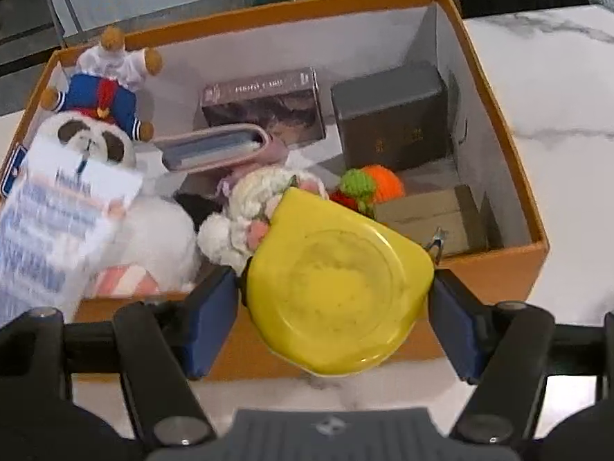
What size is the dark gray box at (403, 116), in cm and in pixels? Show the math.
Actual size ~ 7.8 cm
Opposite edges: (338, 130), (447, 108)
Size in the image = sqrt((447 - 338)**2 + (130 - 108)**2) = 111 px
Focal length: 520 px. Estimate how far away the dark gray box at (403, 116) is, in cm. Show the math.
Distance from the camera = focal length * actual size / size in the image = 520 * 7.8 / 111 = 36.5 cm
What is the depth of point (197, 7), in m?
1.900
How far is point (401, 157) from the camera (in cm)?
38.2
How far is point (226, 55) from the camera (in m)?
0.387
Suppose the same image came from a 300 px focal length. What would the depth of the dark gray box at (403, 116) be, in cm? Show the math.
Distance from the camera = focal length * actual size / size in the image = 300 * 7.8 / 111 = 21.1 cm
